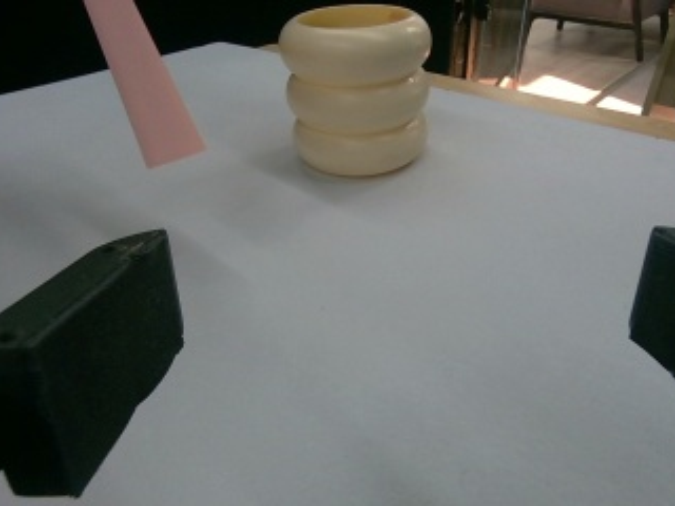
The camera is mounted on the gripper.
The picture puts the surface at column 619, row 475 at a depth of 15.0 cm.
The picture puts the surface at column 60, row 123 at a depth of 46.6 cm.
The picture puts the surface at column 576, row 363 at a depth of 18.9 cm.
